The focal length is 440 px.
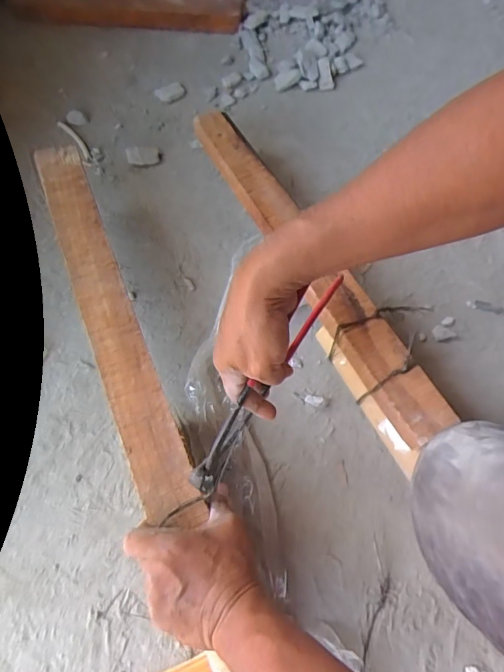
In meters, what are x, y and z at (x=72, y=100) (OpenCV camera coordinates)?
(-0.299, -0.391, 0.726)

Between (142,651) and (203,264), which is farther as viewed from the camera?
(203,264)

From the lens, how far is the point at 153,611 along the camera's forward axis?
0.354 metres

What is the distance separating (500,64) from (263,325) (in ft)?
2.616

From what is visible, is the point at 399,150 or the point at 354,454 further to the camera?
the point at 354,454

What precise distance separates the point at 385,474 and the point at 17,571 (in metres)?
0.428

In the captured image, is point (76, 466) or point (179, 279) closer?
point (76, 466)

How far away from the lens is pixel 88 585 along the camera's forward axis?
0.472 m

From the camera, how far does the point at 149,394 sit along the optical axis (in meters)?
0.460

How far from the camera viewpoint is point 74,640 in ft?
1.477

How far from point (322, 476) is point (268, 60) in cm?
72.4

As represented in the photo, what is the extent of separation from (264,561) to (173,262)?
41.1 centimetres

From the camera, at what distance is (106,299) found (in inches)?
19.49

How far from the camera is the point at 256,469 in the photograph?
52.6 cm

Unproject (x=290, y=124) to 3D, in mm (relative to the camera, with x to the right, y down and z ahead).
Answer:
(66, -362, 748)

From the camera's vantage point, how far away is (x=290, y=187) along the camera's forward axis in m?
0.690

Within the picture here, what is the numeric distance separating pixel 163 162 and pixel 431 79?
0.515 m

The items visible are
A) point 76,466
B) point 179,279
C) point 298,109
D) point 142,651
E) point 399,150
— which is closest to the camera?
point 399,150

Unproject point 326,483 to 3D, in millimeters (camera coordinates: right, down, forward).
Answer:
(90, 177, 523)

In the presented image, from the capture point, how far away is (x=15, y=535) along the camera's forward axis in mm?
486

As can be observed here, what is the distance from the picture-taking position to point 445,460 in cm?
36.6

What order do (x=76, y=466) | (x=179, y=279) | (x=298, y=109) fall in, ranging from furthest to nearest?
(x=298, y=109) → (x=179, y=279) → (x=76, y=466)

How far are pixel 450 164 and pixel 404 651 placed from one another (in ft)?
1.563
